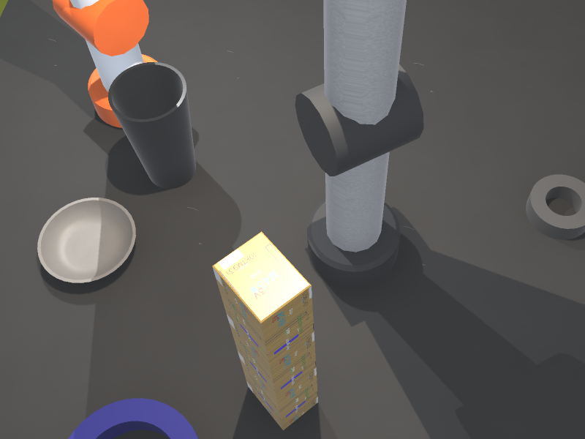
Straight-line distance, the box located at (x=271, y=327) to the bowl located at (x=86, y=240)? roughly 0.32 meters
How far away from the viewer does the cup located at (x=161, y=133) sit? roughly 0.64 meters
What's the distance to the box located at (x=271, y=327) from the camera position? roughly 0.43 meters
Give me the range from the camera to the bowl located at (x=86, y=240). roughly 0.69 meters
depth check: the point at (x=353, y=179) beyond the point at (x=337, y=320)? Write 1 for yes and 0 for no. 0
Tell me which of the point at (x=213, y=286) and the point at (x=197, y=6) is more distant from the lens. the point at (x=197, y=6)
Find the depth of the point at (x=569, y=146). roughly 0.72 meters
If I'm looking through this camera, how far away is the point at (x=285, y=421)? roughly 0.58 meters
